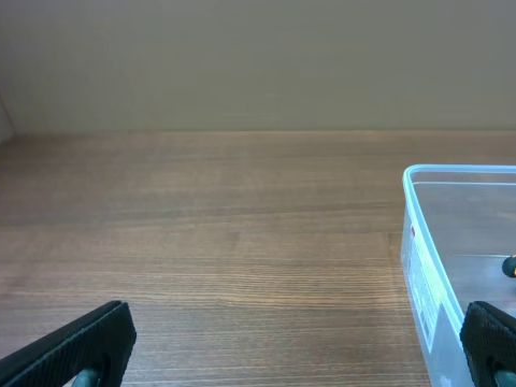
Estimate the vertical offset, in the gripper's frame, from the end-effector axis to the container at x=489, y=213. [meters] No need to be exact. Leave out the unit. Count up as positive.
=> -0.08
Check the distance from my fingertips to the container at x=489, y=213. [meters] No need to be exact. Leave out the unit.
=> 0.28
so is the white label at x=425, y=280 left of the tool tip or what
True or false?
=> False
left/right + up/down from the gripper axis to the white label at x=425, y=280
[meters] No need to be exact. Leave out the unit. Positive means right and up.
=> [0.08, -0.08]
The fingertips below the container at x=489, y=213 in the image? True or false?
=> True
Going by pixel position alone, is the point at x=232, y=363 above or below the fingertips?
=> Below
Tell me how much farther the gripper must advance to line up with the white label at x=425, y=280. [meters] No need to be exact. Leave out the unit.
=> 0.11
